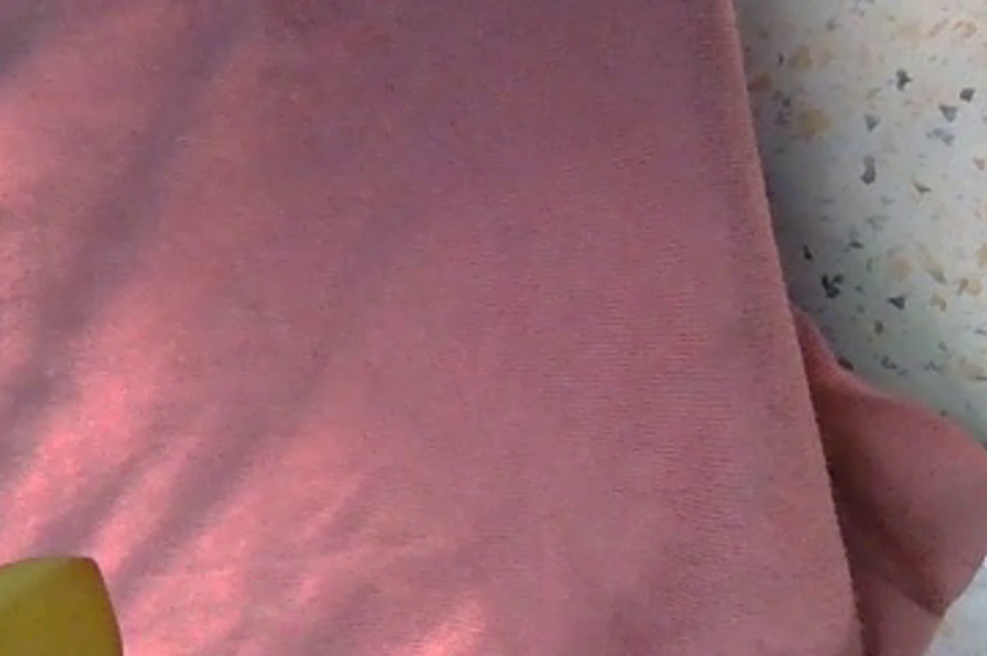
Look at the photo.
[request] What about the cloth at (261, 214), within 5 centimeters of the jaw tips? Format: JSON
[reply] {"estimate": false}
